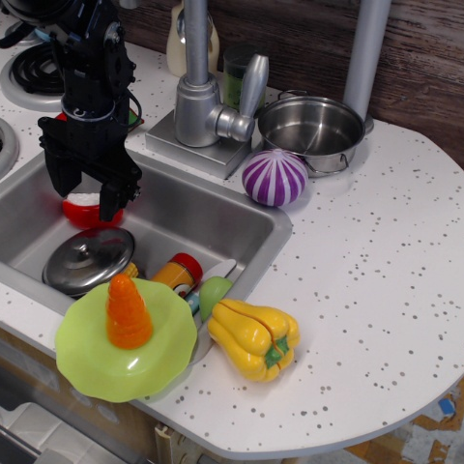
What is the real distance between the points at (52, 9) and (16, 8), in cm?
1.9
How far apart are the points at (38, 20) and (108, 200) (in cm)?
18.9
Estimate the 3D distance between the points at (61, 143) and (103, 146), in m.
0.048
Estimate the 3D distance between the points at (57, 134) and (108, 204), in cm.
7.0
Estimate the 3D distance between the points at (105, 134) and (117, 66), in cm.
6.2
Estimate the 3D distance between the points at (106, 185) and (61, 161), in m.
0.055
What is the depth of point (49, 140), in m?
0.494
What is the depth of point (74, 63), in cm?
41.5
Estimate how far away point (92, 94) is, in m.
0.420
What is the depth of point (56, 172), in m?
0.503
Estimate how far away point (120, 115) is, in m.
0.466
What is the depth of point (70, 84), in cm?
42.1
